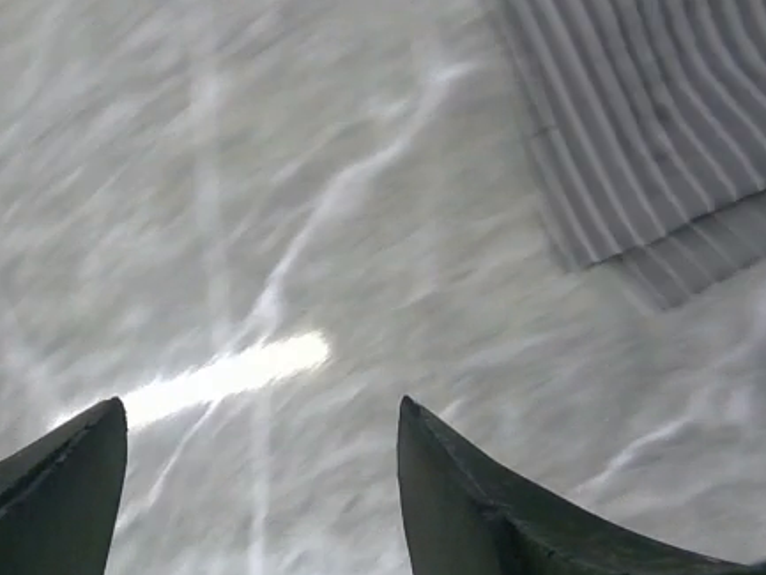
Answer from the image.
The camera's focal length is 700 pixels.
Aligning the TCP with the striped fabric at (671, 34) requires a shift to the right.
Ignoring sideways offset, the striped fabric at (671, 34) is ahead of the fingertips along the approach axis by 21.5 cm.
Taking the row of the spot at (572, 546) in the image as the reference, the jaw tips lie above it.
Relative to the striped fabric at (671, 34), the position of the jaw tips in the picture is lower.
